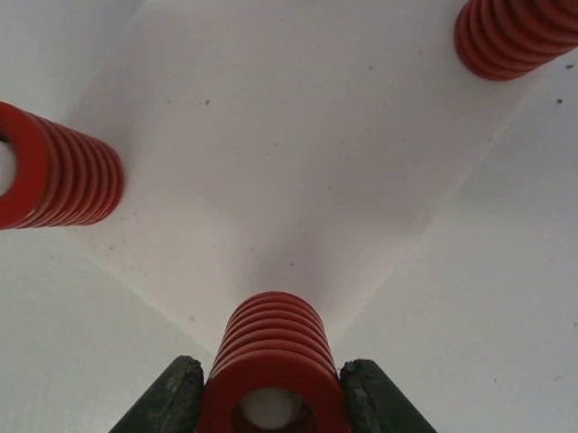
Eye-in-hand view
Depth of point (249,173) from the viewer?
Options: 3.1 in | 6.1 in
6.1 in

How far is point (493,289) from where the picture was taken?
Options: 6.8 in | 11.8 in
6.8 in

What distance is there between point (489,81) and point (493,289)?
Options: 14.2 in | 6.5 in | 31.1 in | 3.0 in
3.0 in

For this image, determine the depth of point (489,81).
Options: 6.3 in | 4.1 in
6.3 in

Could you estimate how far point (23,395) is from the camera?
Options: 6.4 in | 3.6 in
6.4 in

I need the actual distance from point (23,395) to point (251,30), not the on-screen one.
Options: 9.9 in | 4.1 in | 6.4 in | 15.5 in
6.4 in

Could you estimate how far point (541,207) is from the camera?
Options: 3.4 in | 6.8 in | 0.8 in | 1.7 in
6.8 in

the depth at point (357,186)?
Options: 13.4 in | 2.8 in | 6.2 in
6.2 in

